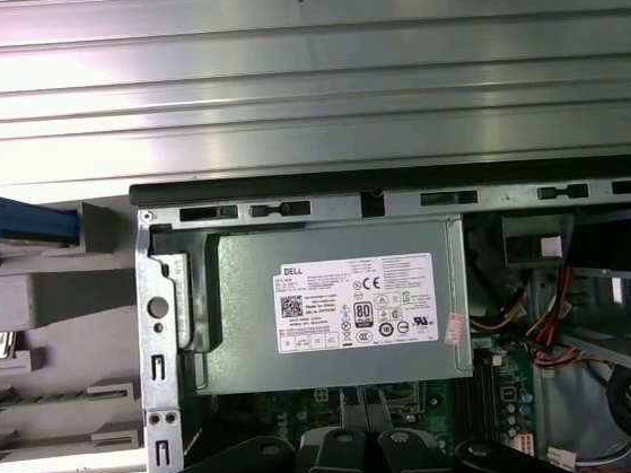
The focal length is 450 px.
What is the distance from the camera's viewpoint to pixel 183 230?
0.208m

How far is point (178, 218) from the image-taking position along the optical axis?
0.683ft

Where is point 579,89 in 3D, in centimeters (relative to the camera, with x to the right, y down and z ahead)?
(23.0, -12.8, 37.9)

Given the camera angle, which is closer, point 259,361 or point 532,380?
point 259,361

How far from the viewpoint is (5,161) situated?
1.262ft

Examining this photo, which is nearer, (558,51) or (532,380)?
(532,380)

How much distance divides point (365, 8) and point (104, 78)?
0.233 metres

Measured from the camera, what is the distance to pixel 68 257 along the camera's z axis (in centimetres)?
36.9

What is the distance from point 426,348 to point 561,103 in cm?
28.6

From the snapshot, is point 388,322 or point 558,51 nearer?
point 388,322

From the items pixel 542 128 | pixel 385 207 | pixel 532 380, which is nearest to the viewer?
pixel 385 207

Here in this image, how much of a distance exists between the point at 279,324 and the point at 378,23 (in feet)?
0.958

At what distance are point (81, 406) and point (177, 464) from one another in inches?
8.58

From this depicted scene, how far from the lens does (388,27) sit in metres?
0.384

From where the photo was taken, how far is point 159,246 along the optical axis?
206 millimetres

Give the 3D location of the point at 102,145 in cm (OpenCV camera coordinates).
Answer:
(-18.2, -7.8, 38.4)

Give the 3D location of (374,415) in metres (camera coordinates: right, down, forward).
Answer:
(0.017, 0.052, 0.127)

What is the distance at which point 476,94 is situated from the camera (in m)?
0.380

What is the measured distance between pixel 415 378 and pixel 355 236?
0.074 m

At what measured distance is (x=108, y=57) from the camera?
0.387 m

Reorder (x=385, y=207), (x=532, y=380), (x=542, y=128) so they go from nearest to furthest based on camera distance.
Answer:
(x=385, y=207) → (x=532, y=380) → (x=542, y=128)

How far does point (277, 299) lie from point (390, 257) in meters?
0.058

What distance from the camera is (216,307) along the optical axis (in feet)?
0.696
